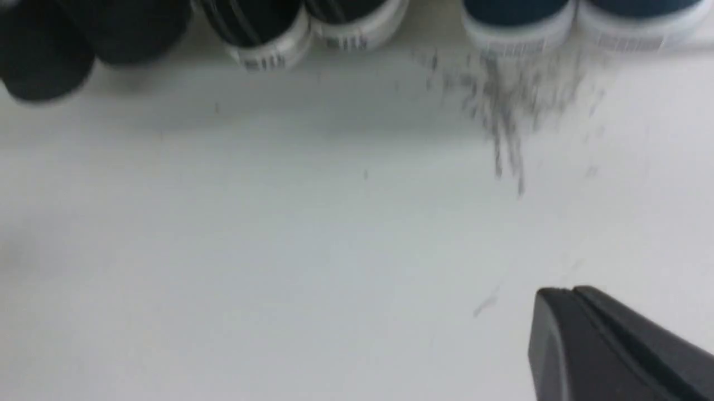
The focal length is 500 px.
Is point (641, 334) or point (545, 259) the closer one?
point (641, 334)

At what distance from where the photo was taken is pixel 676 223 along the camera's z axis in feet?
1.06

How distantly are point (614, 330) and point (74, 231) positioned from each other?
499mm

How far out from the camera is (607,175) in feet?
1.16

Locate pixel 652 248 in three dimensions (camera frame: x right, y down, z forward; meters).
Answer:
(0.187, 0.027, 0.321)

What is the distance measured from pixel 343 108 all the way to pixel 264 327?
0.21 meters

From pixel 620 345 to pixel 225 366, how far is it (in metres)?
0.33

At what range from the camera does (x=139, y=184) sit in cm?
48.6

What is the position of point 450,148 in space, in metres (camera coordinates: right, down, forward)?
(0.076, -0.047, 0.407)

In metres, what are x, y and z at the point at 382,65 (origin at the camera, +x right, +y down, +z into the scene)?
(0.024, -0.133, 0.476)

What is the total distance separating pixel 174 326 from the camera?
40.1 cm

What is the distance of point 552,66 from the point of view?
1.379 feet

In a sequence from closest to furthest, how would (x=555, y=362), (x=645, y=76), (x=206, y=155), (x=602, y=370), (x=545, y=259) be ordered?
1. (x=602, y=370)
2. (x=555, y=362)
3. (x=545, y=259)
4. (x=645, y=76)
5. (x=206, y=155)

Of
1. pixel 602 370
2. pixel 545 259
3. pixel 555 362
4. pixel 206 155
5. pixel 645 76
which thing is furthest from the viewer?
pixel 206 155

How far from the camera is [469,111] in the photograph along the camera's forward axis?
16.56 inches

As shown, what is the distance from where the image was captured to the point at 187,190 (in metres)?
0.47

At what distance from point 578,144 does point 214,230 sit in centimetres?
29.9

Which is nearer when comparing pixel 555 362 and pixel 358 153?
pixel 555 362

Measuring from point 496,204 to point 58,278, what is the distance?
15.33 inches

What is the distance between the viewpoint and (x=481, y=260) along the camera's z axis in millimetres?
351

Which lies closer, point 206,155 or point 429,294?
point 429,294

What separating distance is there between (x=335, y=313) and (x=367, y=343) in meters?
0.03

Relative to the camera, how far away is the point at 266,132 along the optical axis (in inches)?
18.59
